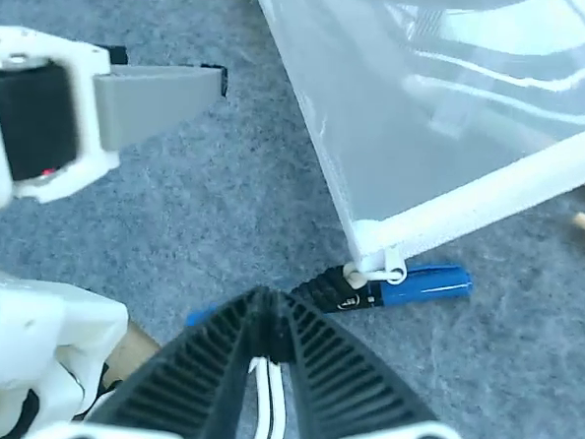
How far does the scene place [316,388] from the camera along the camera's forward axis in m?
0.089

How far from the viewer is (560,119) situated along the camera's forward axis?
0.671 feet

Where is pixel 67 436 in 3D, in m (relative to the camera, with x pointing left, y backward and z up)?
(0.036, -0.072, -0.035)

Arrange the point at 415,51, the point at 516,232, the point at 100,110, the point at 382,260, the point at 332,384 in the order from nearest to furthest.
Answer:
the point at 332,384, the point at 100,110, the point at 382,260, the point at 516,232, the point at 415,51

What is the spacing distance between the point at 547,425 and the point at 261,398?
4.83 inches

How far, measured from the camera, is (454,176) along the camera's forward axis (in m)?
0.210

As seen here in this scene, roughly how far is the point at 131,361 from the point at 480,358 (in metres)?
0.171

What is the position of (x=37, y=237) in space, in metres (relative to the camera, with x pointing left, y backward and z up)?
(0.147, -0.261, -0.011)

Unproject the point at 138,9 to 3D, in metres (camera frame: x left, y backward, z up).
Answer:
(0.096, -0.278, 0.131)

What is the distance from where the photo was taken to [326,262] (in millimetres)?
219

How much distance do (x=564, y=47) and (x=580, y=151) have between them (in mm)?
96

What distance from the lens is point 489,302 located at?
0.647 feet

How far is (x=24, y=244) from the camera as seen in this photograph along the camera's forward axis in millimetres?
263

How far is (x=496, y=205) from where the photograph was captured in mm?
155

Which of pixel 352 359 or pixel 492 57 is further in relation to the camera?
pixel 492 57

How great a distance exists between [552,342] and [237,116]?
0.615 feet

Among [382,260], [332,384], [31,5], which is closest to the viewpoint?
[332,384]

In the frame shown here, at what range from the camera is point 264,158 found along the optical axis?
0.778ft

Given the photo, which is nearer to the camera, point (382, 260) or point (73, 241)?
point (382, 260)

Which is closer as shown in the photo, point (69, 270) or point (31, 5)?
point (69, 270)

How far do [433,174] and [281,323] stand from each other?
0.434ft

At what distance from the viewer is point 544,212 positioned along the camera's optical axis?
0.200 meters

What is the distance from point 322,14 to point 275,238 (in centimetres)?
12.8
